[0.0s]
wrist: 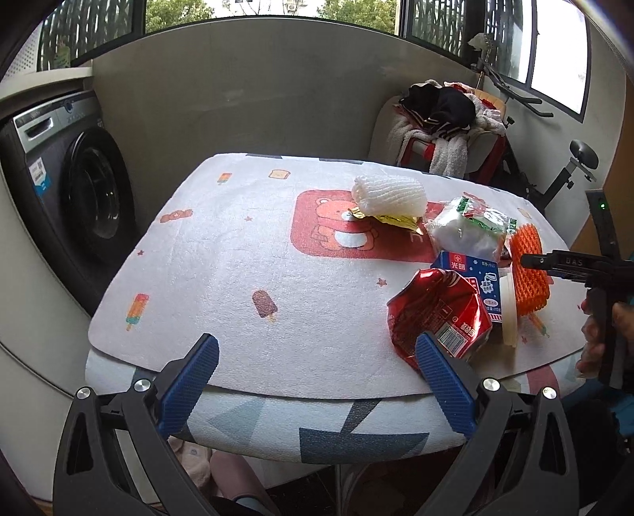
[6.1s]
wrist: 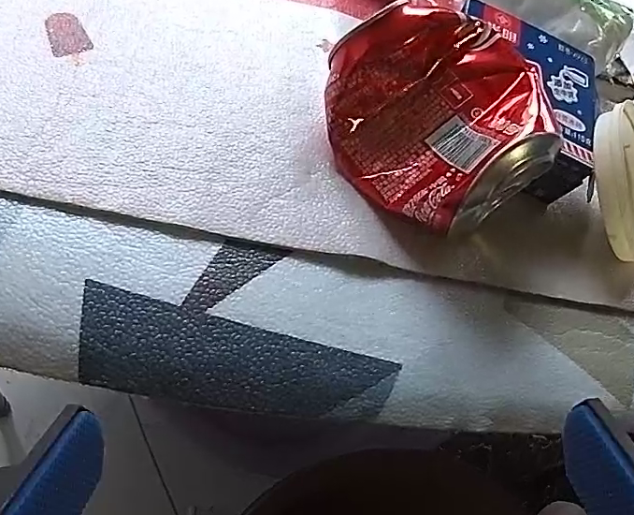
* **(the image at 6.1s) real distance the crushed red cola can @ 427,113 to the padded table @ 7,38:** 202 millimetres
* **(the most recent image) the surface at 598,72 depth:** 311 millimetres
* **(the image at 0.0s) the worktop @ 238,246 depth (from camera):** 318 millimetres
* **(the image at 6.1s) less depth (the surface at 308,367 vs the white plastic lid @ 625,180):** the surface at 308,367
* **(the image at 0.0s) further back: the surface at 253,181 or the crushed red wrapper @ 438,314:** the surface at 253,181
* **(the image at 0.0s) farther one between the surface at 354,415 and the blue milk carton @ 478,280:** the blue milk carton @ 478,280
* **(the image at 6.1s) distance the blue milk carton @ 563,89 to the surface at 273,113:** 149 millimetres
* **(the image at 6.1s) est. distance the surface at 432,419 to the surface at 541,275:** 93 millimetres
